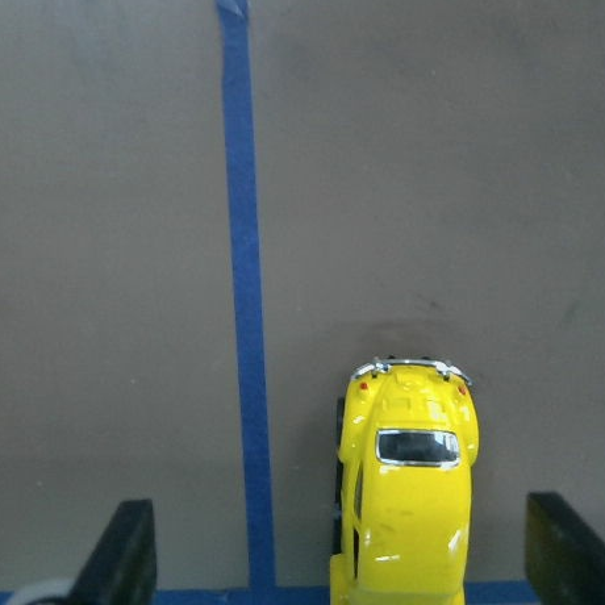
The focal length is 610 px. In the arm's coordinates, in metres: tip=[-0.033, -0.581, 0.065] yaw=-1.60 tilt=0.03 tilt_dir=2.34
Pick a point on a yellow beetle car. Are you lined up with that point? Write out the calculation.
Yellow beetle car: at (407, 411)
Where the gripper would land: (328, 426)
Gap right in the picture ~ 0.025 m
Gap up in the picture ~ 0.015 m
Picture right, in the arm's axes = (cos(yaw), sin(yaw)) = (cos(-1.60), sin(-1.60)) = (-0.029, -1.000)
Picture up, in the arm's axes = (-sin(yaw), cos(yaw)) = (1.000, -0.029)
Move = gap right * picture right + gap up * picture up = 0.025 * (-0.029, -1.000) + 0.015 * (1.000, -0.029) = (0.014, -0.025) m
Target = tip + move = (-0.033, -0.581) + (0.014, -0.025) = (-0.019, -0.606) m
Length of the move = sqrt(0.014**2 + (-0.025)**2) = 0.029 m
Lined up (within 0.02 m)? 0.029 >= 0.02, so no
